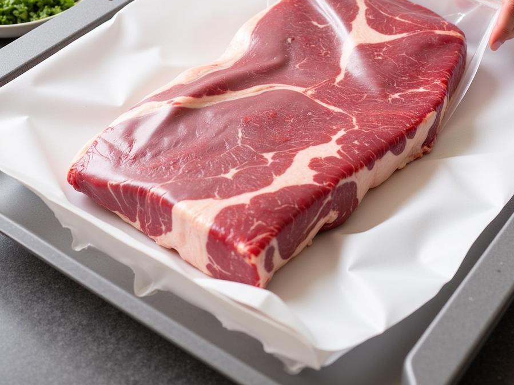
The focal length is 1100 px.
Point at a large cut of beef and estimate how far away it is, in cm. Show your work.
Location: (278, 131)
Edge pixels: (120, 216), (457, 28)
Apparent span = √((457 − 120)² + (216 − 28)²) = 386 px
Physical span ≈ 36.2 cm
Depth = focal length × physical span / apparent span = 1100 × 36.2 / 386 = 103.2 cm
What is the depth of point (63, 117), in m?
1.084
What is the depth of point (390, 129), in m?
1.041
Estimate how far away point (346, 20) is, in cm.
118.0
